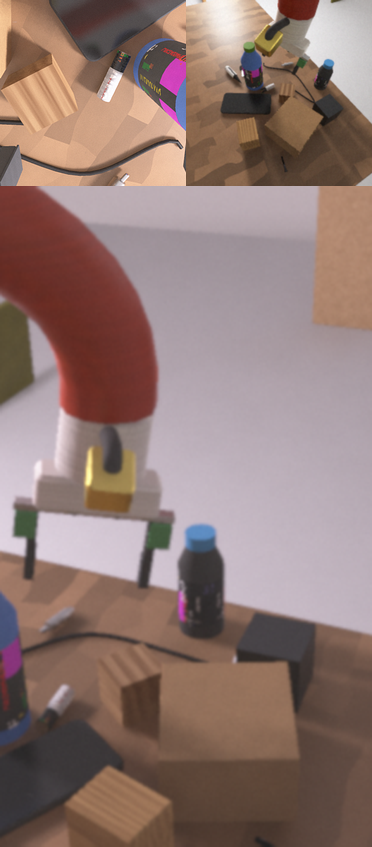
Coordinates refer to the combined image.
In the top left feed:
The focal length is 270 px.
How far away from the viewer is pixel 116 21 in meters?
0.248

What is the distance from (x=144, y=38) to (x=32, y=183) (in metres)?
0.195

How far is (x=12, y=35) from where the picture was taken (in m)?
0.245

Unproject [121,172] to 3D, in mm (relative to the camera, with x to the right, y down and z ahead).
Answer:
(33, 92, 312)

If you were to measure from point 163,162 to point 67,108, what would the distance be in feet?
0.503

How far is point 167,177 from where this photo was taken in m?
0.325

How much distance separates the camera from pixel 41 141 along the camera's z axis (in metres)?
0.283

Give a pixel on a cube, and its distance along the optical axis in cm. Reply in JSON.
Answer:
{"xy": [39, 94], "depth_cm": 22.0}

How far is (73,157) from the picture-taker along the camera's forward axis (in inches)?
11.63

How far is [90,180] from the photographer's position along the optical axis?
30.9cm

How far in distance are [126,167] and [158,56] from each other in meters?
0.144

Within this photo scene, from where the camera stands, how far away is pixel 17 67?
0.837ft

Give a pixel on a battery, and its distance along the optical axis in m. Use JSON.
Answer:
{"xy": [113, 76], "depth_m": 0.258}

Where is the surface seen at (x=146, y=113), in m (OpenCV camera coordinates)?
(0.057, 0.022, 0.292)

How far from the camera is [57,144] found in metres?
0.288

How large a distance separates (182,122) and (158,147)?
0.138 metres
